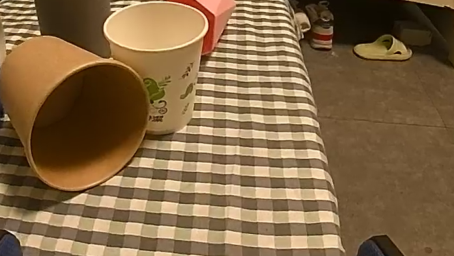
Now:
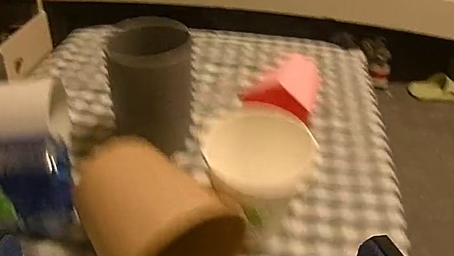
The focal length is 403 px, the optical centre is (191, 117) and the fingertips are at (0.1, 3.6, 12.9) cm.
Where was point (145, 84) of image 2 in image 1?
out of view
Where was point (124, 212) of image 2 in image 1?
[32, 78]
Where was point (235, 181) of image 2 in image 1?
[129, 48]
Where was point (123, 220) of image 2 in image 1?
[31, 84]
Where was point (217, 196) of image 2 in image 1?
[113, 60]
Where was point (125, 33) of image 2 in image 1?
out of view
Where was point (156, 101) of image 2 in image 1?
[74, 12]
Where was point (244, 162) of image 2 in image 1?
[141, 36]
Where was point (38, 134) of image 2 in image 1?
out of view
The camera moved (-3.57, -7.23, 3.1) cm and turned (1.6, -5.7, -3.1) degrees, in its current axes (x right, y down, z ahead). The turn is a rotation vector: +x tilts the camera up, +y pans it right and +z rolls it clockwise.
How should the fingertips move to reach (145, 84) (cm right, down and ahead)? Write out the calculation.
In image 1: out of view, so can't triangulate
Estimated depth: about 29.7 cm
Right of the camera = (x - centre x) * depth / focal length = (145 - 191) * 29.7 / 403 = -3.4 cm
Down from the camera = (y - centre y) * depth / focal length = (84 - 117) * 29.7 / 403 = -2.4 cm
Offset = (right, down, depth) - fingertips = (-3.4, -2.4, 29.7) - (0.1, 3.6, 12.9) = (-3.5, -6.0, 16.8) cm
Would the fingertips close on that exact spot? no
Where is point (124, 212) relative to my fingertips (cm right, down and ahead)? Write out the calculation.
In image 1: (32, 78)
Lens distortion: large, but it mostly cancels out here
Without the rotation = (32, 78) rotated by (-1.6, 5.7, 3.1) degrees = (79, 83)
Parallax in y = 83 - 212 = -129 px
Pixels from centre = 83 - 117 = -34 px
Depth = (focal length * move down - pixels from centre * move ahead) / parallax = (403 * (-7.23) - (-34) * 3.1) / (-129) = (-2913.69 - (-105.4)) / (-129) = -2808.29 / (-129) = 21.8 cm
Right of the camera = (x - centre x) * depth / focal length = (124 - 191) * 21.8 / 403 = -3.6 cm
Down from the camera = (y - centre y) * depth / focal length = (212 - 117) * 21.8 / 403 = 5.1 cm
Offset = (right, down, depth) - fingertips = (-3.6, 5.1, 21.8) - (0.1, 3.6, 12.9) = (-3.7, 1.5, 8.9) cm
Would the fingertips close on that exact spot? no
